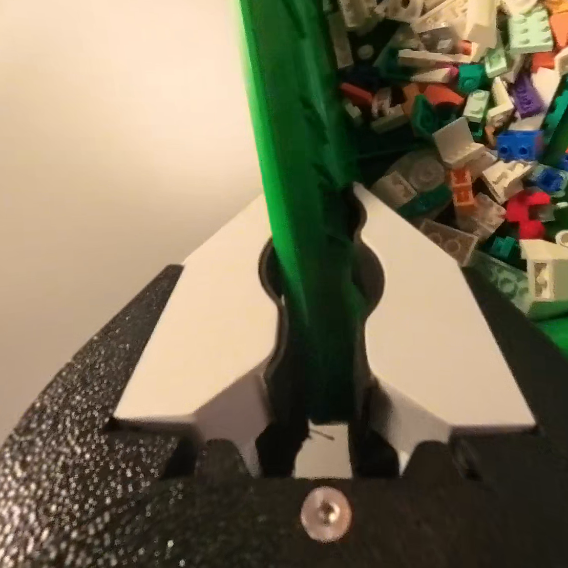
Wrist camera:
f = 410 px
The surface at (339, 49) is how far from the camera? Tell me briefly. The depth at the surface at (339, 49) is 18.8 centimeters.
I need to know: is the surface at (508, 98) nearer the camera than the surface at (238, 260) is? No.
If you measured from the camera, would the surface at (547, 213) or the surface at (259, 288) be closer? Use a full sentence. Measured from the camera, the closer of the surface at (547, 213) and the surface at (259, 288) is the surface at (259, 288).
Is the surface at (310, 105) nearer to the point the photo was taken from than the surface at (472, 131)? Yes.
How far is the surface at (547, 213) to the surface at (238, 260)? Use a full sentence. Measured point to point, the surface at (547, 213) and the surface at (238, 260) are 13.9 centimeters apart.
